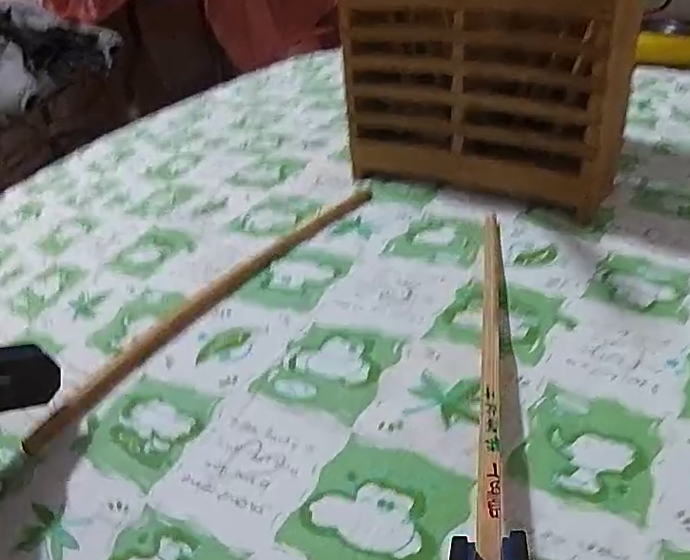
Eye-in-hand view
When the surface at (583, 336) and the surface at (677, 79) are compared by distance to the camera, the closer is the surface at (583, 336).
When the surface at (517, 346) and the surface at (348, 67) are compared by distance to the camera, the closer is the surface at (517, 346).
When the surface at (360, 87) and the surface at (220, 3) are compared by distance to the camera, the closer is the surface at (360, 87).
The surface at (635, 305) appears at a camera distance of 209 mm.
